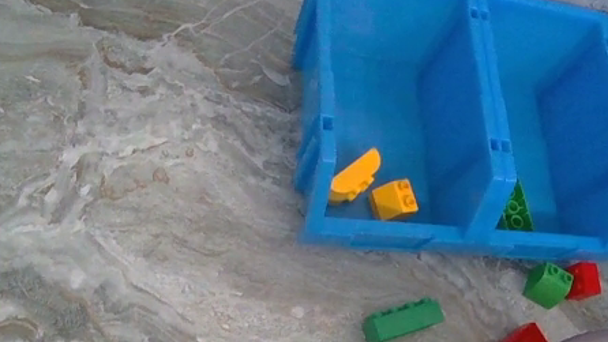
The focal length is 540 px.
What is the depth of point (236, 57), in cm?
52.6
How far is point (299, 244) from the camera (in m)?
0.480
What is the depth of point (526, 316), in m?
0.527
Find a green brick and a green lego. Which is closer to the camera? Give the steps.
Green brick: at (401, 320), depth ≈ 45.2 cm
Green lego: at (550, 284), depth ≈ 51.6 cm
Comparison: 45.2 < 51.6
Closer: green brick
